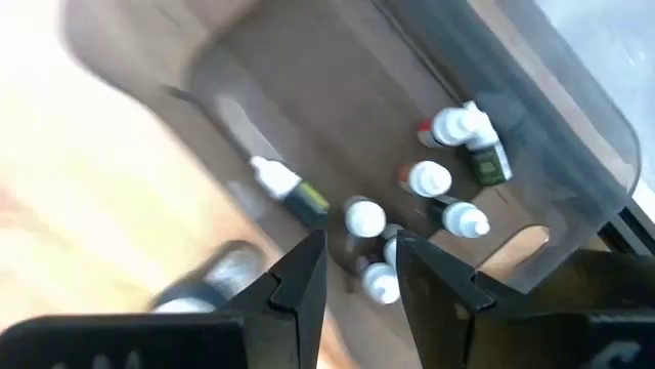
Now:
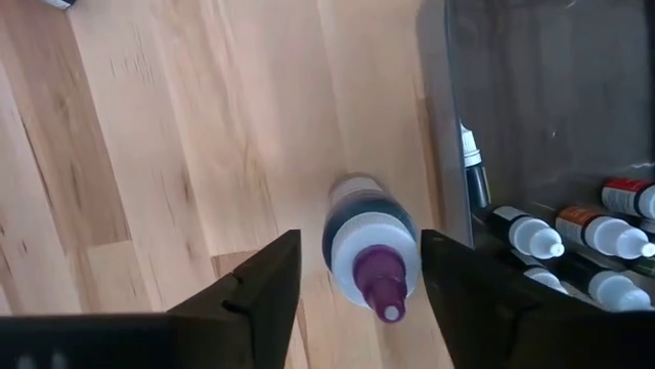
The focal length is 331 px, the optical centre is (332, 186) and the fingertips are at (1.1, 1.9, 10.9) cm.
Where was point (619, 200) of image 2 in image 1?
[429, 138]
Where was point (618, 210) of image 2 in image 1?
[434, 147]
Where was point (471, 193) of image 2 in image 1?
[303, 210]
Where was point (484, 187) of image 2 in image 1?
[310, 199]
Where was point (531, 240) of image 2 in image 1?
[363, 222]
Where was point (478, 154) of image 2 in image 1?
[295, 175]
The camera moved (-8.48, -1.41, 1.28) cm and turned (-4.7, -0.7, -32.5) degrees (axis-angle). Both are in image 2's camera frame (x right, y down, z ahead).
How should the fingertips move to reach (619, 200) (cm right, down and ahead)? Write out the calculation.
Same point in image 1: (429, 138)
Lens distortion: small
Without the rotation = (429, 138) rotated by (4.7, 0.7, 32.5) degrees = (452, 173)
Parallax in x = 452 - 619 = -167 px
Pixels from centre = 452 - 332 = 120 px
Depth = (focal length * move right - pixels from centre * move ahead) / parallax = (331 * (-8.48) - 120 * 1.28) / (-167) = (-2806.88 - 153.6) / (-167) = -2960.48 / (-167) = 17.7 cm
Right of the camera: about 15.6 cm
Down from the camera: about 0.8 cm
From the fingertips = (right, down, depth) - fingertips = (15.6, 0.8, 17.7) - (1.1, 1.9, 10.9) = (14.5, -1.1, 6.8) cm
Would the fingertips close on that exact spot? no
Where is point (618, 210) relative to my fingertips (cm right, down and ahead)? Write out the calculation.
Same point in image 1: (434, 147)
Lens distortion: small
Without the rotation = (434, 147) rotated by (4.7, 0.7, 32.5) degrees = (451, 183)
Parallax in x = 451 - 618 = -167 px
Pixels from centre = 451 - 332 = 119 px
Depth = (focal length * move right - pixels from centre * move ahead) / parallax = (331 * (-8.48) - 119 * 1.28) / (-167) = (-2806.88 - 152.32) / (-167) = -2959.2 / (-167) = 17.7 cm
Right of the camera: about 15.5 cm
Down from the camera: about 1.3 cm
From the fingertips = (right, down, depth) - fingertips = (15.5, 1.3, 17.7) - (1.1, 1.9, 10.9) = (14.4, -0.6, 6.8) cm
Would the fingertips close on that exact spot? no
